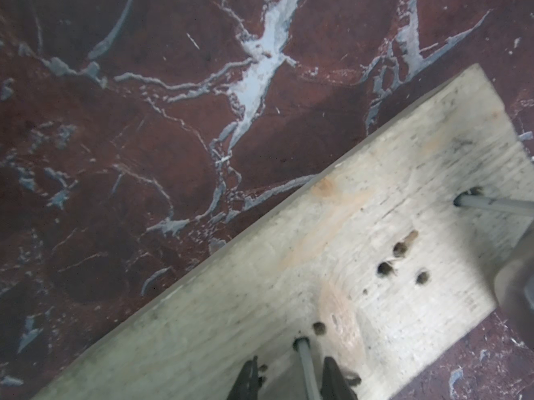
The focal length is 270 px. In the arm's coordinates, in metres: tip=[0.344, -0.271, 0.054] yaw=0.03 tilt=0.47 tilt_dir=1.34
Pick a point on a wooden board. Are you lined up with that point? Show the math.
Wooden board: pixel (140, 393)
Spot straight below the gripper: (288, 364)
Offset right in the picture ≈ -0.050 m
Offset up in the picture ≈ -0.006 m
Picture right, in the arm's axes = (cos(yaw), sin(yaw)) = (cos(0.03), sin(0.03)) = (1.000, 0.030)
Picture up, in the arm's axes = (-sin(yaw), cos(yaw)) = (-0.030, 1.000)
Move = offset right * picture right + offset up * picture up = -0.050 * (1.000, 0.030) + (-0.006) * (-0.030, 1.000) = (-0.050, -0.007) m
Goal = tip + move = (0.344, -0.271) + (-0.050, -0.007) = (0.294, -0.278) m
Length of the move = sqrt((-0.050)^2 + (-0.007)^2) = 0.050 m
Lined up (within 0.02 m)? 0.050 >= 0.02, so no
